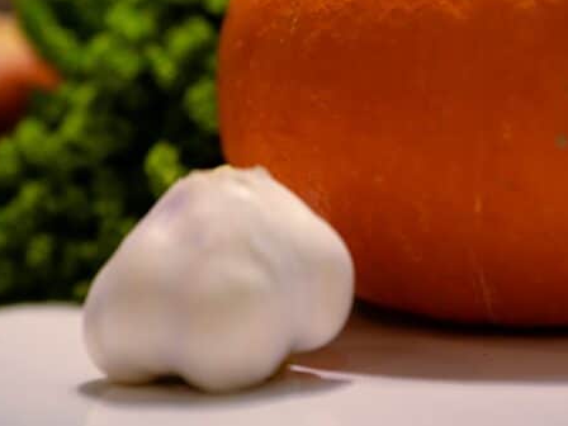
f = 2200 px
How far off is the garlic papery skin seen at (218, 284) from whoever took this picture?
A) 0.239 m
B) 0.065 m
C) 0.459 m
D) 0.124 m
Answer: C
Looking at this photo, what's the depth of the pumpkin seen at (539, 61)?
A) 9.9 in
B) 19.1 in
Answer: B
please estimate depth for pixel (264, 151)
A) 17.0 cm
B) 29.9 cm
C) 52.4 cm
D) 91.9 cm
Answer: C
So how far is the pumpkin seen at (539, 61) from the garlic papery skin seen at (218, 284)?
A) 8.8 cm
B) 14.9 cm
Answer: A
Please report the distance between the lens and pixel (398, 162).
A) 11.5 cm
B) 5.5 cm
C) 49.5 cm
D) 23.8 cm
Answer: C
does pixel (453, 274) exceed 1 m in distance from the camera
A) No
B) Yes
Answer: A
